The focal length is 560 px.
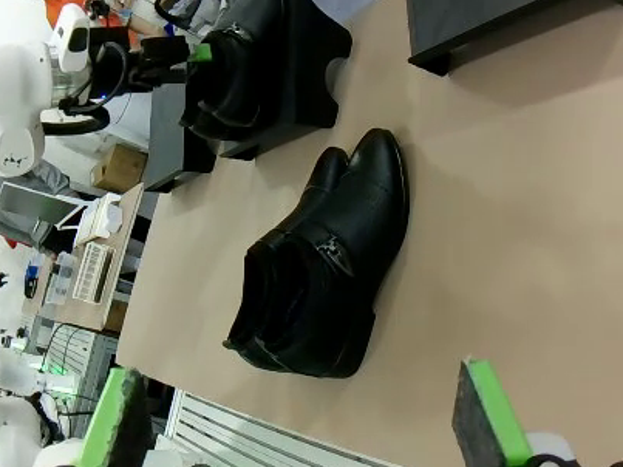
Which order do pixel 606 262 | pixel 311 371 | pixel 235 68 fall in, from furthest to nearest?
pixel 235 68
pixel 311 371
pixel 606 262

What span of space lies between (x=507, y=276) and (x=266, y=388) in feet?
1.172

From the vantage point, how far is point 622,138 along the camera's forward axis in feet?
1.271

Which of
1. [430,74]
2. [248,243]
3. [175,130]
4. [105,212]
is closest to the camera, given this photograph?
[430,74]

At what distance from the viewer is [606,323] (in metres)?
0.358

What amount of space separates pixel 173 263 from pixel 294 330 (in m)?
0.622

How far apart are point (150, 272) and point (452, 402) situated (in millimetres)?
885

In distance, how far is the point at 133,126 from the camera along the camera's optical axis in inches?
203.85

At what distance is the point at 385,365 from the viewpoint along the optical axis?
527 mm

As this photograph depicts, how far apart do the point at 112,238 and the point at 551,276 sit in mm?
2175

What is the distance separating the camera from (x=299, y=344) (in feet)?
1.688

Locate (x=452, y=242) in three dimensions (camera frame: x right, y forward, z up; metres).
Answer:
(0.131, 0.509, -0.008)

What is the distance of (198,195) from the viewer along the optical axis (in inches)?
43.47

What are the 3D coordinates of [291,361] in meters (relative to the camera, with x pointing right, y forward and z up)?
(-0.019, 0.525, -0.122)

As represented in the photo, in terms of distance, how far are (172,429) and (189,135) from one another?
0.645 metres

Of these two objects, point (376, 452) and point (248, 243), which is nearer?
point (376, 452)

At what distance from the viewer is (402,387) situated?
1.636 feet

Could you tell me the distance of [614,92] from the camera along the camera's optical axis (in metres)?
0.404

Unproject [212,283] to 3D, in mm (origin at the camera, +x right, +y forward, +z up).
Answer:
(-163, 912, -83)

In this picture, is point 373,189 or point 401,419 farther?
point 373,189

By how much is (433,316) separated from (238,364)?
34.9cm

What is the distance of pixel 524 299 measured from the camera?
425 mm

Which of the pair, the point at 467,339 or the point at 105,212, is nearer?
the point at 467,339
